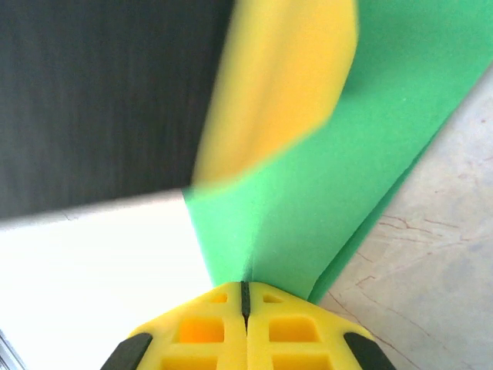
In the wrist cam view, is the green sheet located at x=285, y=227 up or down from where the gripper points, and by how much in millimeters? Format: JSON Positive means up. -> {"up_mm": 29}
Which direction and how far sideways to align the fingertips with the green sheet in millimeters? Format: JSON Count right as positive. -> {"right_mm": 9}
